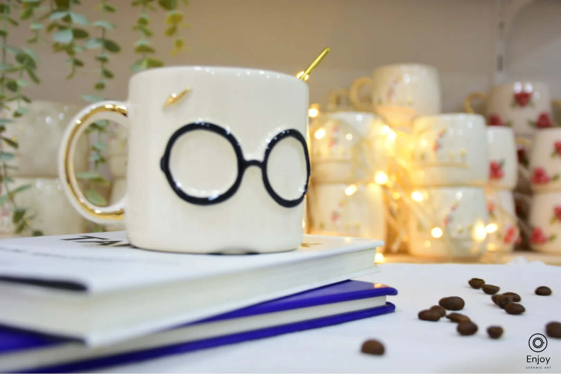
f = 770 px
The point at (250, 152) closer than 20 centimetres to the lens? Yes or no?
No.
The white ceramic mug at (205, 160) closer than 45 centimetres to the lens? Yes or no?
Yes.
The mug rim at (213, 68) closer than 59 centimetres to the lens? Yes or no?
Yes.
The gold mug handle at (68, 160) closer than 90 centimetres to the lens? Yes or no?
Yes.
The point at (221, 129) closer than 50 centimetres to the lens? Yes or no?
Yes.
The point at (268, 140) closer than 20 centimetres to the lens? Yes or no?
No.
